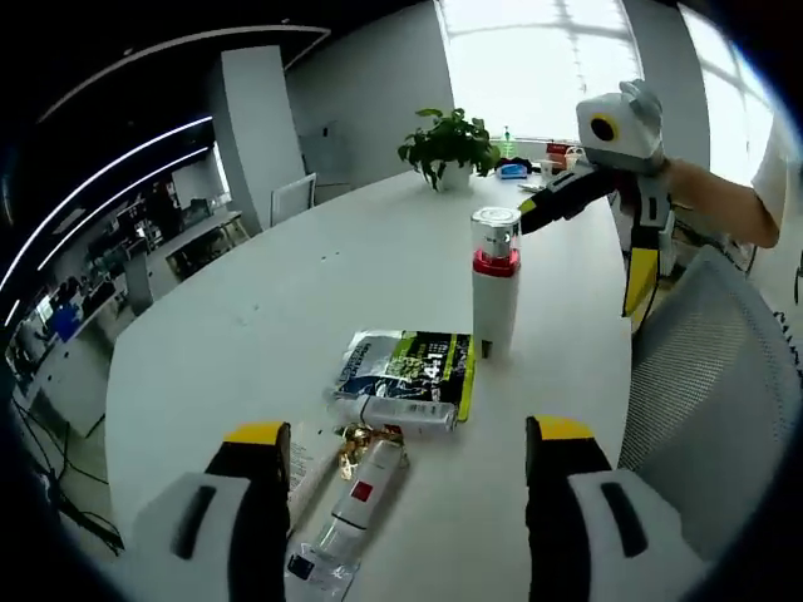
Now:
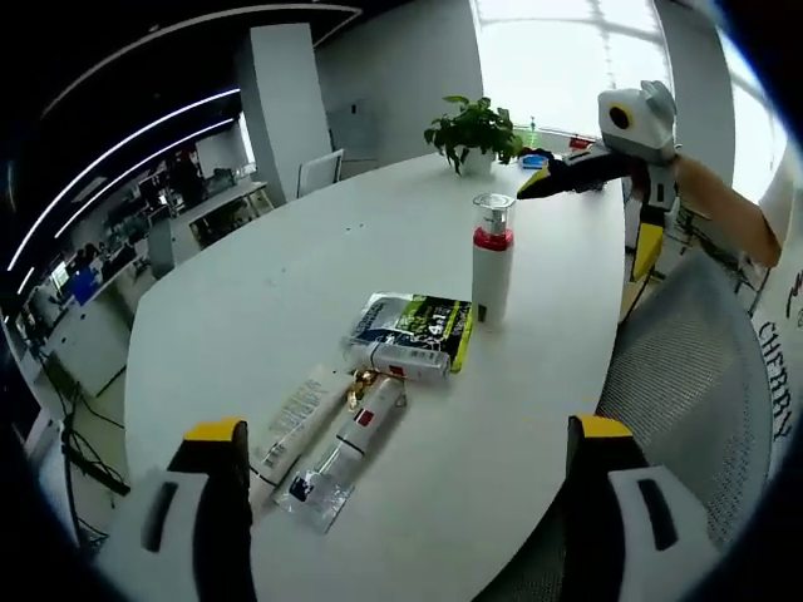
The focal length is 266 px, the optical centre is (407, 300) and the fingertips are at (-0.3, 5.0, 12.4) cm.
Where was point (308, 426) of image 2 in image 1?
[297, 499]
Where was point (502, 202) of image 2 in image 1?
[506, 217]
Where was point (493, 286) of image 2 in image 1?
[498, 318]
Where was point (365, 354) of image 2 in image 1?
[354, 410]
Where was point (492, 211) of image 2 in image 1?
[494, 228]
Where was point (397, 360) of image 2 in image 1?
[392, 418]
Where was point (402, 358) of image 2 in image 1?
[398, 414]
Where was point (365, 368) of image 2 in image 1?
[356, 425]
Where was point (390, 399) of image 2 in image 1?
[390, 466]
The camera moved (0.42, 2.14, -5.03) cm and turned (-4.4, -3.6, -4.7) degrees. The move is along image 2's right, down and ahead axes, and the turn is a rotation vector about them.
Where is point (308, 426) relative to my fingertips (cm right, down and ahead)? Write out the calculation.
In image 1: (297, 499)
Lens distortion: too large to triangulate
Depth by eye ≈ 23.2 cm
Right of the camera ≈ -9.9 cm
Down from the camera ≈ 12.6 cm
Offset = (right, down, depth) - fingertips = (-9.9, 12.6, 23.2) - (-0.3, 5.0, 12.4) = (-9.6, 7.6, 10.8) cm
Would the fingertips close on that exact spot? no
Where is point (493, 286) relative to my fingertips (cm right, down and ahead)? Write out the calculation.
In image 1: (498, 318)
Lens distortion: small
With the camera's turn undone = (498, 318) rotated by (4.4, 3.6, 4.7) degrees = (516, 306)
Shift in x = 516 - 493 = 23 px
Pixels from centre = 516 - 407 = 109 px
Depth = (focal length × move right - pixels from centre × move ahead) / shift = (266 × 0.42 - 109 × (-5.03)) / 23 = (111.72 - (-548.27)) / 23 = 659.99 / 23 = 28.7 cm
Right of the camera ≈ 9.6 cm
Down from the camera ≈ -1.6 cm
Offset = (right, down, depth) - fingertips = (9.6, -1.6, 28.7) - (-0.3, 5.0, 12.4) = (9.9, -6.6, 16.3) cm
Would the fingertips close on that exact spot? no
